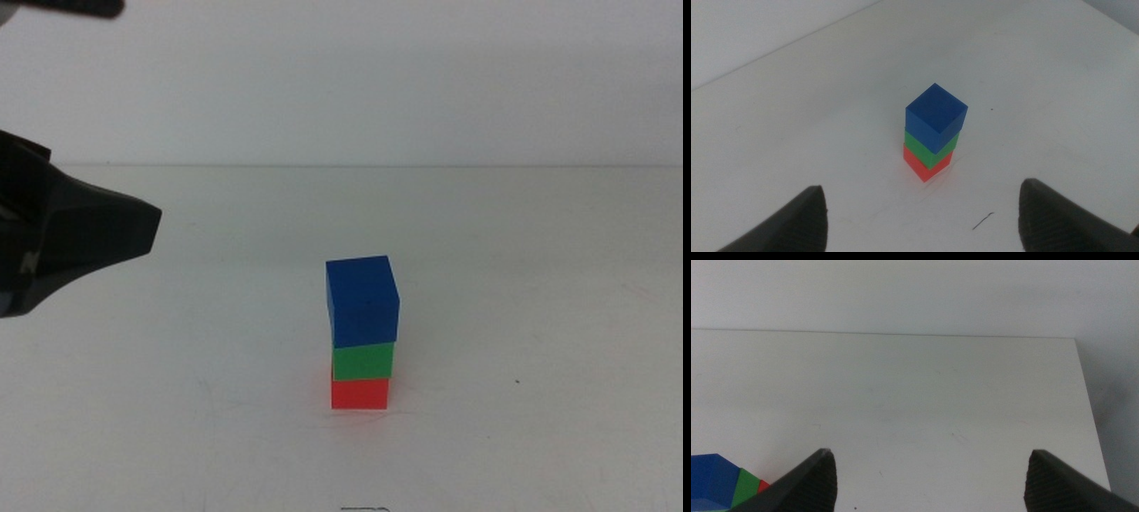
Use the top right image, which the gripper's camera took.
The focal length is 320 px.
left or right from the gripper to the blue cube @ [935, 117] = right
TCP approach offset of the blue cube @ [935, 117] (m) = 0.222
